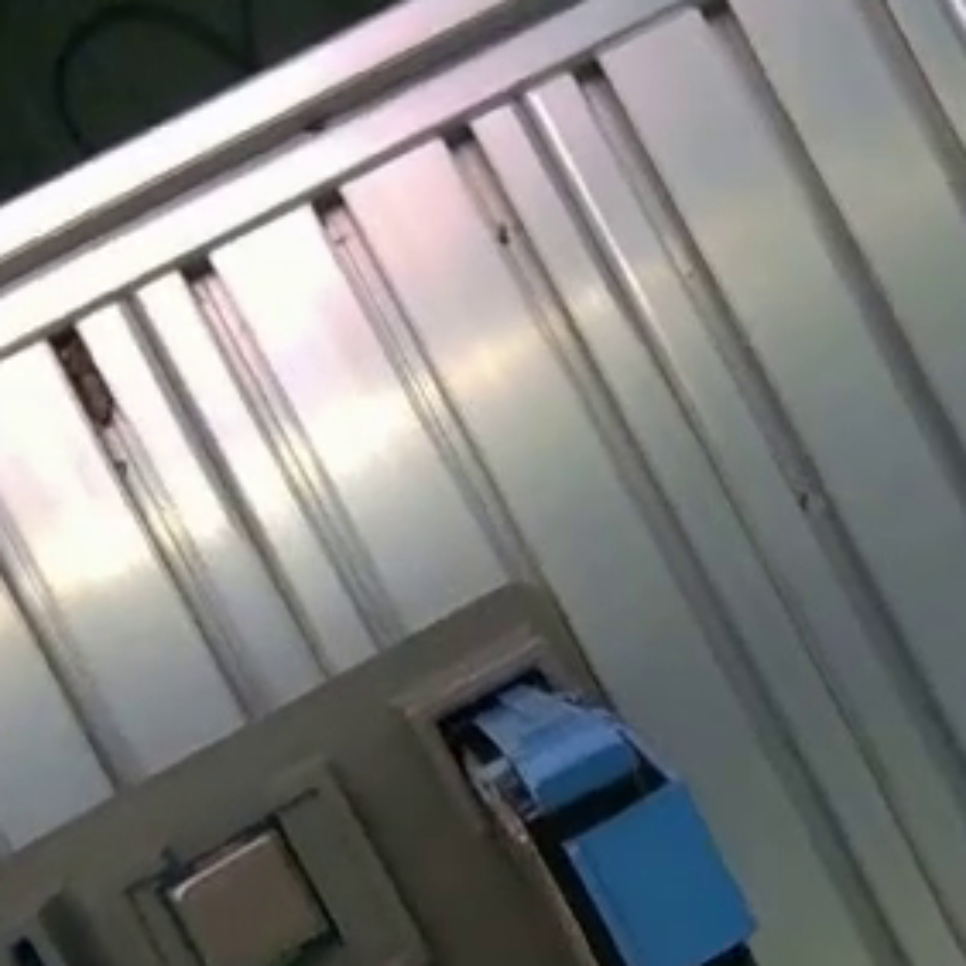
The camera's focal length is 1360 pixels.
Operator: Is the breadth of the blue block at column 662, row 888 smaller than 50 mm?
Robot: Yes
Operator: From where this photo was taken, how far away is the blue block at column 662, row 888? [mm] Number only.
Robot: 207
